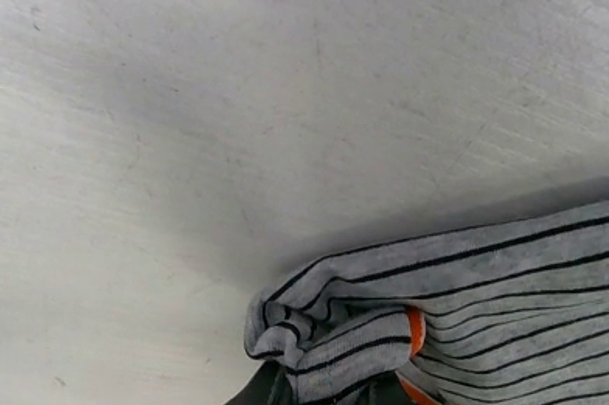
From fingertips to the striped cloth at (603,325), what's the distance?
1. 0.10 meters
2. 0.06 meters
2. 0.06 meters
